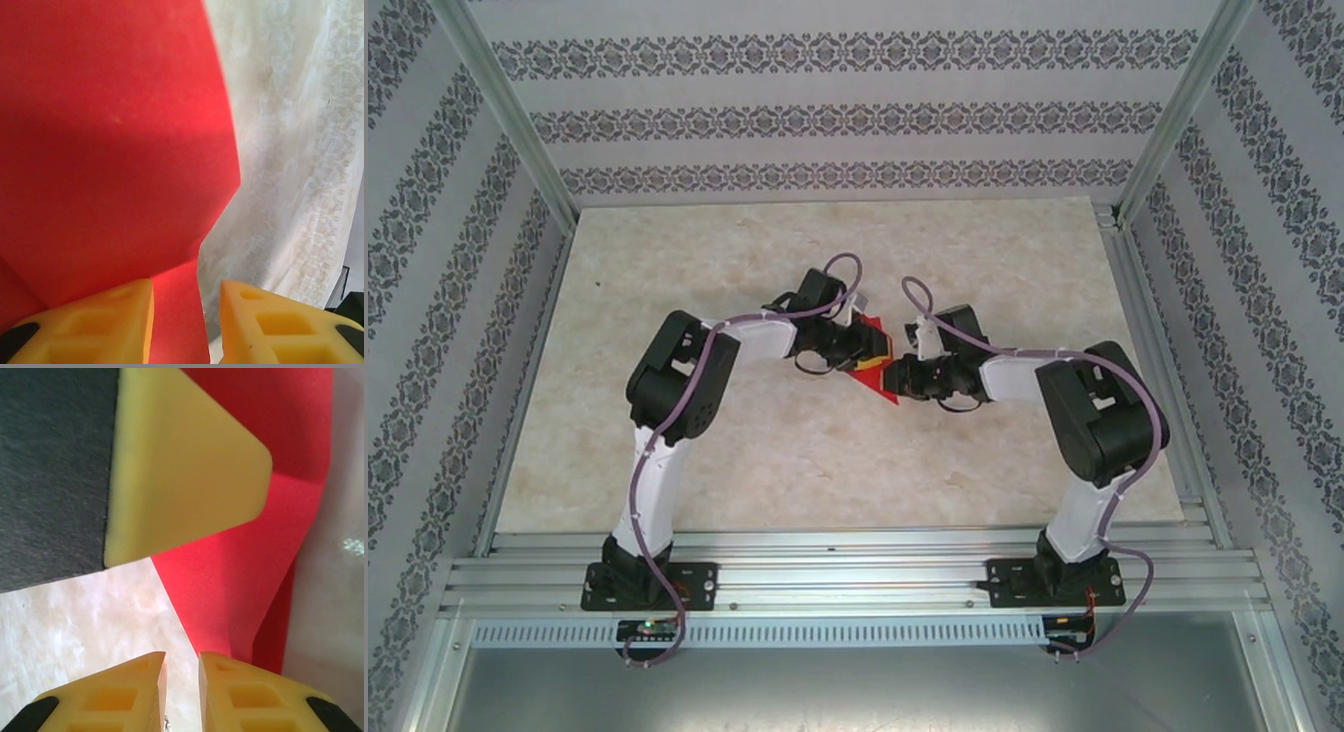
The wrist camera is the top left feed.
**How far is the paper at 84,136 laterally from where the fingertips are? I need it in cm. Roughly is fine.**
2cm left

